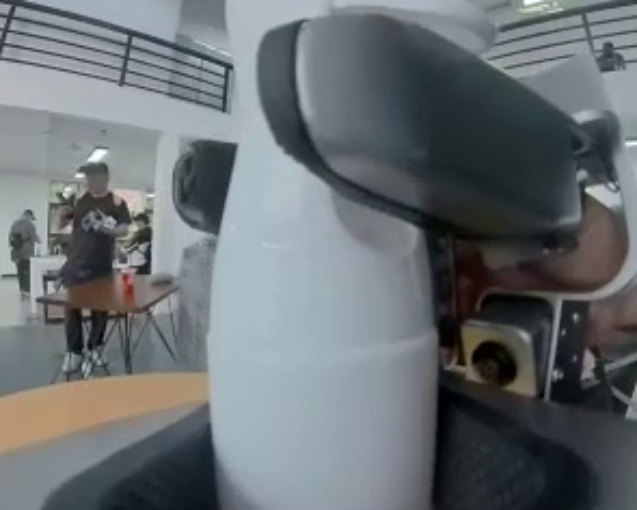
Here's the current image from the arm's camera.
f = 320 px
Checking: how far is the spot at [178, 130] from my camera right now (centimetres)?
The camera is 491.8 centimetres from the spot at [178, 130].
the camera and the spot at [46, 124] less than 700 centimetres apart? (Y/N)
Y
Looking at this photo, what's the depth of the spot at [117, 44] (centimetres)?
I'd estimate 407.5 centimetres.
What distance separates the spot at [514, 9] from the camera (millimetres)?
That's 5926 millimetres.
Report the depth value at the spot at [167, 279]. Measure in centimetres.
It's about 277.3 centimetres away.
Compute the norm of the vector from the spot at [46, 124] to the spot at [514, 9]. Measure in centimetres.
That's roughly 1011.5 centimetres.
